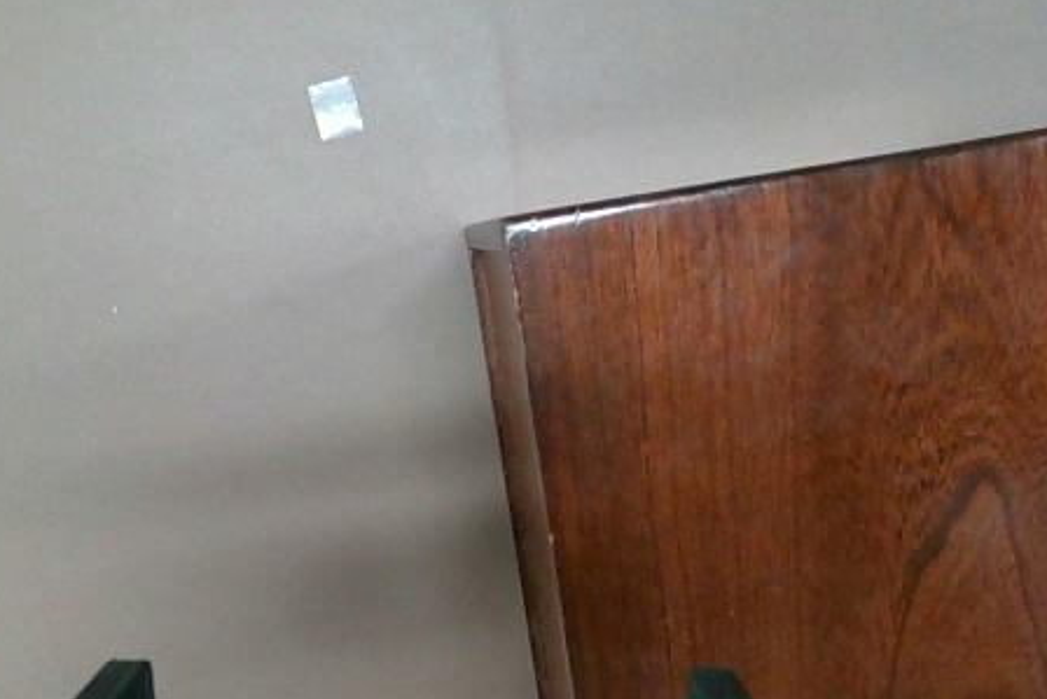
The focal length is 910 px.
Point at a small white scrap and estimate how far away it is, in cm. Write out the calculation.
Pixel: (335, 106)
Opposite edges: (328, 83), (343, 137)
Size in pixels = √((343 − 328)² + (137 − 83)²) = 56 px
True size ≈ 3.0 cm
Depth = focal length × true size / size in pixels = 910 × 3.0 / 56 = 48.8 cm
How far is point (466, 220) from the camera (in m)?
0.502
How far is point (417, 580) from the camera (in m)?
0.537
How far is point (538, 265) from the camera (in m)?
0.300
